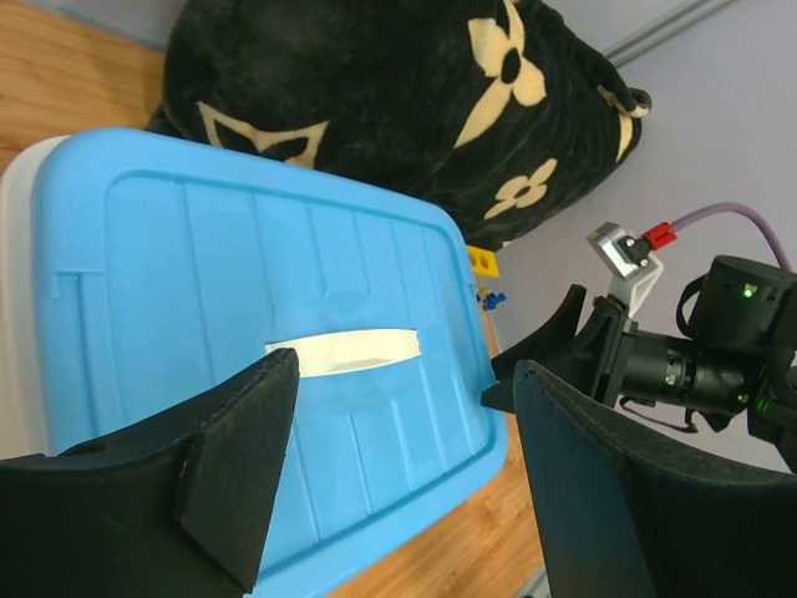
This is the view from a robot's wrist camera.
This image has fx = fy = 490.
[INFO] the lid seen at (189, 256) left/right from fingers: Left by 4.2 inches.
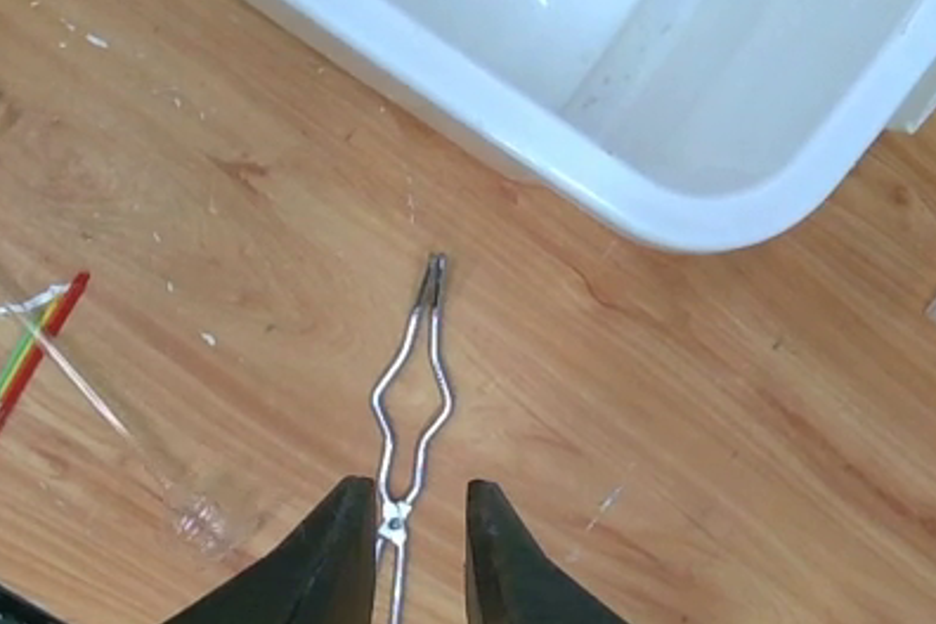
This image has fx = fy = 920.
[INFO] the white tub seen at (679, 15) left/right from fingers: Right by 3.9 inches.
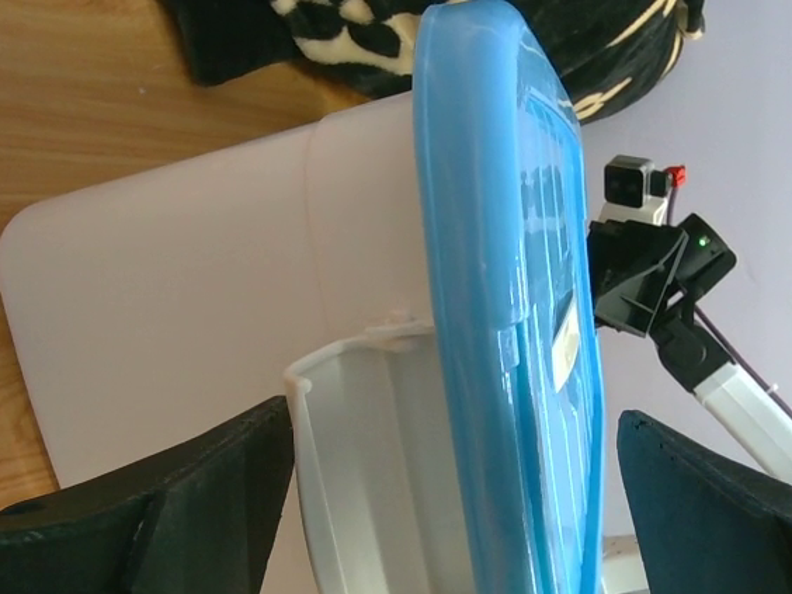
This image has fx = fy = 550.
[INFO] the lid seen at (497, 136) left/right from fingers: Right by 0.3 inches.
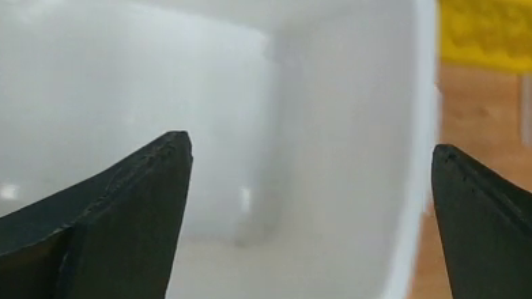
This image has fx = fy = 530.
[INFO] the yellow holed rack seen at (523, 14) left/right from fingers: Right by 7.1 inches.
